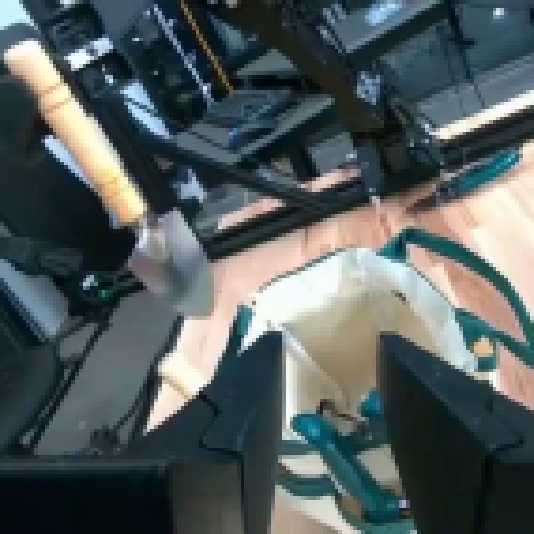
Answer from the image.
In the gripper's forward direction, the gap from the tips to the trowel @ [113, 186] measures 15.0 cm.
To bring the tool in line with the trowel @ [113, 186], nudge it left.
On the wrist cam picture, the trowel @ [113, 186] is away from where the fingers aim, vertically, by 0.8 cm up.
